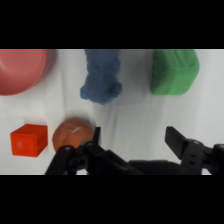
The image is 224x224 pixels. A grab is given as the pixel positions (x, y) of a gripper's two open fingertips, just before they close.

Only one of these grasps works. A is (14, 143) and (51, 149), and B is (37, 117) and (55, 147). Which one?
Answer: A

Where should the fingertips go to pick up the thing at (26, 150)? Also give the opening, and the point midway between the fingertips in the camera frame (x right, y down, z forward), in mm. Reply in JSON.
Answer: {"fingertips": [[16, 127], [46, 151]], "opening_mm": 89, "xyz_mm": [-193, 67, 292]}

